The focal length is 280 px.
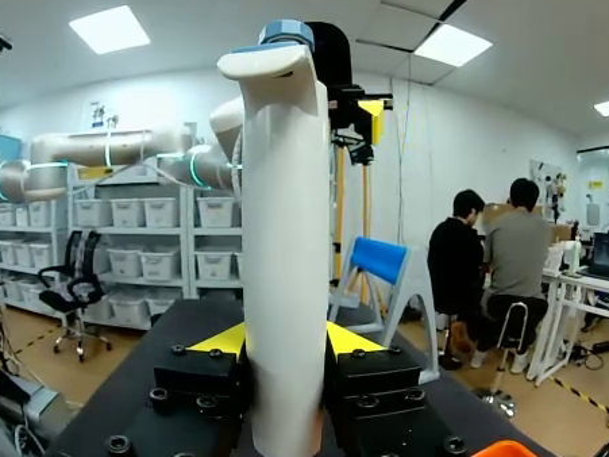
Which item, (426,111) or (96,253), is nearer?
(96,253)

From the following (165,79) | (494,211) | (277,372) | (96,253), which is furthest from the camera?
(494,211)

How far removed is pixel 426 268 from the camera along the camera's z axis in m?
0.45

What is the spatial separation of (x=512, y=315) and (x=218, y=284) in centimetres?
198.7

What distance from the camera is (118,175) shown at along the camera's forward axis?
1988mm

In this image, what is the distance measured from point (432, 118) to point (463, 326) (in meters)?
2.34

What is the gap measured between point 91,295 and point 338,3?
2836 mm

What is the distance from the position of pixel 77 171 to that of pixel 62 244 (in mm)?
718

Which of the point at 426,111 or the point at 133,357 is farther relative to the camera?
the point at 426,111

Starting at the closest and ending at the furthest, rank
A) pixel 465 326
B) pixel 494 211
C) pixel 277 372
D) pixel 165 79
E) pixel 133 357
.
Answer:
1. pixel 277 372
2. pixel 133 357
3. pixel 465 326
4. pixel 165 79
5. pixel 494 211

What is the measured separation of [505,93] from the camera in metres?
2.74

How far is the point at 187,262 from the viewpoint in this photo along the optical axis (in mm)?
2096

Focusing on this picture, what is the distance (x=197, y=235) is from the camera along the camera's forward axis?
91.67 inches

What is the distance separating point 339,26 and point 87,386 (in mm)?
3247

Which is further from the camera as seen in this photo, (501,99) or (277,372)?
(501,99)

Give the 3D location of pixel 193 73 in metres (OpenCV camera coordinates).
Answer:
(-1.138, -1.613, 2.498)

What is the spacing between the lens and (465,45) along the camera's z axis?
192.1 cm

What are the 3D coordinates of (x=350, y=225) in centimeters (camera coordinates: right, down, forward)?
(44.9, -3.3, 277.1)

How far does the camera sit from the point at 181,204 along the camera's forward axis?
2.08 m

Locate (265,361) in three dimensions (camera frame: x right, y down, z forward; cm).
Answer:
(-1.0, 3.6, 7.2)

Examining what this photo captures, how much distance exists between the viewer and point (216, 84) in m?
2.55

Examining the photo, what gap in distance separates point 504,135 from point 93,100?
5249 millimetres

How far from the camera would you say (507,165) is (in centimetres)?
314.7
